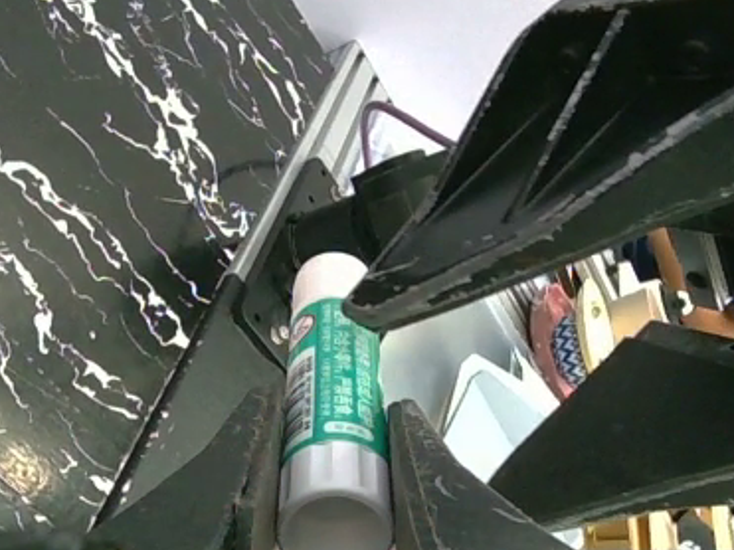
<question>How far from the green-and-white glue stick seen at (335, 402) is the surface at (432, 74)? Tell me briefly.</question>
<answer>Somewhere around 72.2 cm.</answer>
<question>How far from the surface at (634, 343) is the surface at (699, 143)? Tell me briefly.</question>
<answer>Somewhere around 9.4 cm.</answer>
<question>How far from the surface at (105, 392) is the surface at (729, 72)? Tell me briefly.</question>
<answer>Somewhere around 33.8 cm.</answer>
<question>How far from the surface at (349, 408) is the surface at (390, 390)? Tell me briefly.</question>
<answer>Somewhere around 52.5 cm.</answer>
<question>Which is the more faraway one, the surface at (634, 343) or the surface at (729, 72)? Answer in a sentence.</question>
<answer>The surface at (634, 343) lies farther out.</answer>
